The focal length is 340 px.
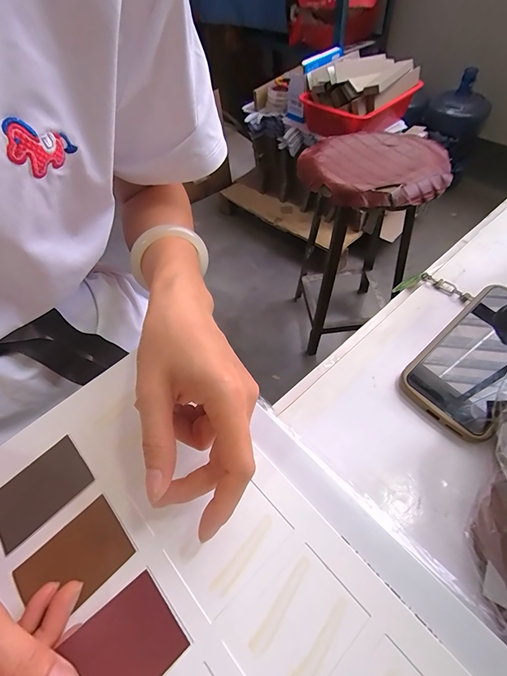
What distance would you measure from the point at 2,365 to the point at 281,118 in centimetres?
146.1

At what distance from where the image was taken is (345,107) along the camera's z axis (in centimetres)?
115.4

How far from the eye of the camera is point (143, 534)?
226 millimetres

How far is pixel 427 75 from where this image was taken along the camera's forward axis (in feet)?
5.177

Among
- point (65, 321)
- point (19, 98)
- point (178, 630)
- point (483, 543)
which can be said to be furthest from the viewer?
point (65, 321)

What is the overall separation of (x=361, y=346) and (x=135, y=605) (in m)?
0.274

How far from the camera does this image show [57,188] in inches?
8.52

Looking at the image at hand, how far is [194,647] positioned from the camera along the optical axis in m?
0.191

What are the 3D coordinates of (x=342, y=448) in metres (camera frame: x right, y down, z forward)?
(0.074, 0.092, 0.282)

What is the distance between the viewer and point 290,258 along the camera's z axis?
4.722ft

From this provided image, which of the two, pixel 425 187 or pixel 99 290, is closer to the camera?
pixel 99 290

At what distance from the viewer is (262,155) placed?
5.009ft

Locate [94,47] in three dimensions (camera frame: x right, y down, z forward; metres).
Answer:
(-0.087, -0.158, 0.185)

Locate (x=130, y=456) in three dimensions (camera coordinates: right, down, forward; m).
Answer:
(-0.093, 0.089, 0.257)

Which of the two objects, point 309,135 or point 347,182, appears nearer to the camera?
point 347,182

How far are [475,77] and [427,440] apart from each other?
5.961ft

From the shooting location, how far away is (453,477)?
0.854 feet

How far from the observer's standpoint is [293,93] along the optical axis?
4.286 ft

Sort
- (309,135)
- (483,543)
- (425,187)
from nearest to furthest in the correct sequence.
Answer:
1. (483,543)
2. (425,187)
3. (309,135)

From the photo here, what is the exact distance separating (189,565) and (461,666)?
158 millimetres

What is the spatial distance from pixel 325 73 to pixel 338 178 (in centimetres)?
66.6

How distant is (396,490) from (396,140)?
900 mm

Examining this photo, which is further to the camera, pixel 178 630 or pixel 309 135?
pixel 309 135
